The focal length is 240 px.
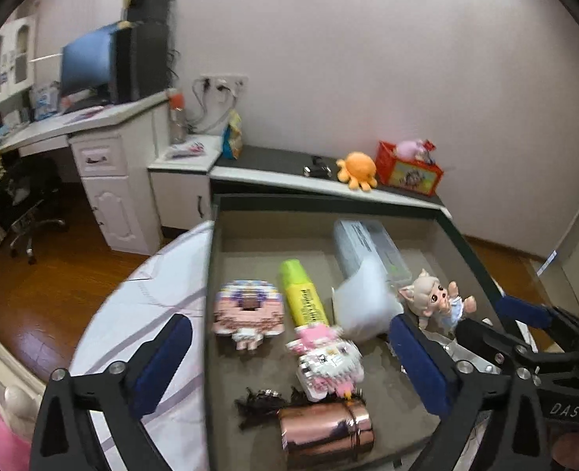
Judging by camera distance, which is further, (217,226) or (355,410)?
(217,226)

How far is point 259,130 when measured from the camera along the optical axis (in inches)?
46.67

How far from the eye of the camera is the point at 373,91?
3.338 feet

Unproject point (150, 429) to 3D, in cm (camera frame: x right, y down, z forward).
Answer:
(-9.8, 13.4, 10.8)

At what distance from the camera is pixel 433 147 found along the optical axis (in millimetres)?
1128

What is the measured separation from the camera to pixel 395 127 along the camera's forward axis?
44.63 inches

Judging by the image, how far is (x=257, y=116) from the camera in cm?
113.7

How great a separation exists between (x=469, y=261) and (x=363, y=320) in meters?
0.17

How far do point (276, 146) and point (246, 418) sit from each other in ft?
4.16

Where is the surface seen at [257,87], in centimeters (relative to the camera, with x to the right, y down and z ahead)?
(-15.9, -73.7, 103.5)

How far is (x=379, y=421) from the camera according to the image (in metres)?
0.14

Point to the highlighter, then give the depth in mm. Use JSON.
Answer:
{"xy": [302, 298], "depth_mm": 197}

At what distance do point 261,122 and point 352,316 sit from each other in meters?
1.20

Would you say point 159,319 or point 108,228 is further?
point 108,228

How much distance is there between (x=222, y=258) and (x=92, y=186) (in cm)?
100.0

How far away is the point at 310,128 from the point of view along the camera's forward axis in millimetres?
1175

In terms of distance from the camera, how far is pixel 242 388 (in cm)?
14.8

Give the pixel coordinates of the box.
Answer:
[212, 342]

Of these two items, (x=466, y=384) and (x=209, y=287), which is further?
(x=209, y=287)
